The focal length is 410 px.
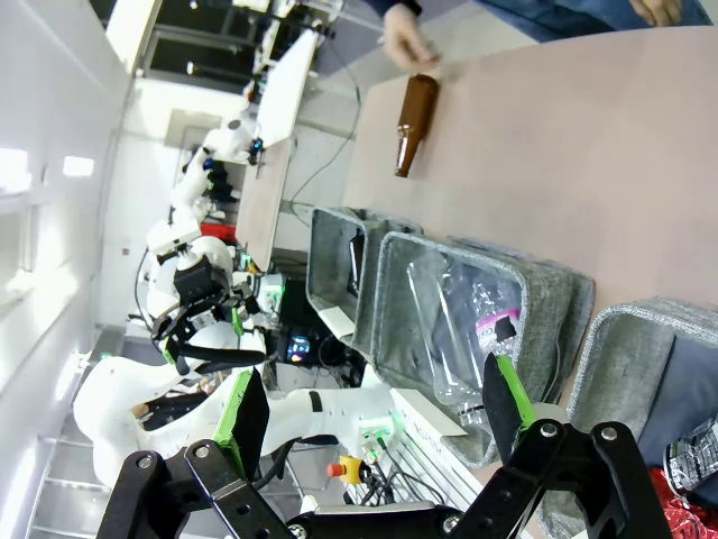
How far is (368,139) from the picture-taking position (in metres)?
0.912

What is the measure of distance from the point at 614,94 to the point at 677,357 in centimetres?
28.0

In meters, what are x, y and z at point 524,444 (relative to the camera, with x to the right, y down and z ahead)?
(0.040, 0.042, 0.092)

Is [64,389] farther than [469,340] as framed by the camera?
Yes

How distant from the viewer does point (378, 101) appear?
886 mm

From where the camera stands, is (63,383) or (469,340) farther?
(63,383)

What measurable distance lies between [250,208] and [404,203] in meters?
1.617

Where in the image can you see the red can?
(681,519)

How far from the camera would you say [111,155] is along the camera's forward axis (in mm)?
4568

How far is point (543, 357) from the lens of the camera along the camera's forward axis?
364 millimetres

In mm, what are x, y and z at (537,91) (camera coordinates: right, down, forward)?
(225, -240, 458)

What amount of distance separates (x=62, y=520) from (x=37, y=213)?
8.212 feet

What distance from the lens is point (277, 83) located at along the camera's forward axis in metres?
2.043

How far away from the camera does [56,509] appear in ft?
7.054

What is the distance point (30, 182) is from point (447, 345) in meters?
3.397

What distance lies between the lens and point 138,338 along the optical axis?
5141 mm

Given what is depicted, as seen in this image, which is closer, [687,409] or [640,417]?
[687,409]

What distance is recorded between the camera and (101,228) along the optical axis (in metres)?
4.801
